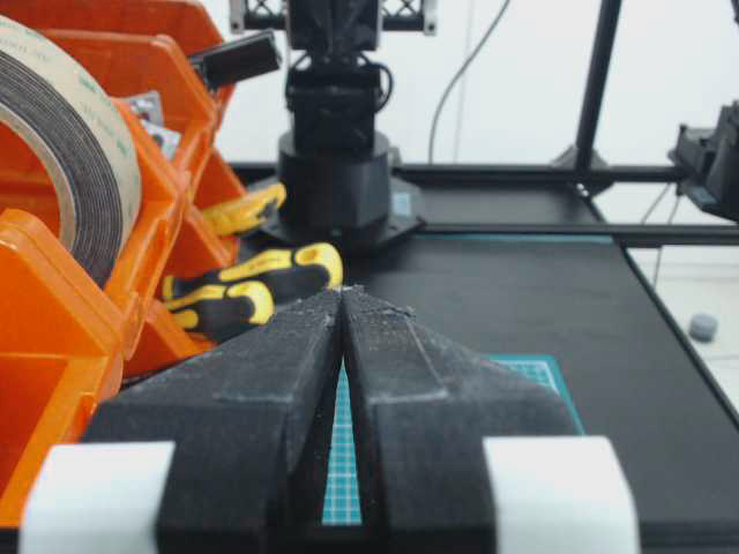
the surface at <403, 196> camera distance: 803mm
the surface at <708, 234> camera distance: 790mm
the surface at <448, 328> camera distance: 623mm
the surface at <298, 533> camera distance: 62mm
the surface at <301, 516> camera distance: 74mm
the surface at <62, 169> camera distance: 316mm
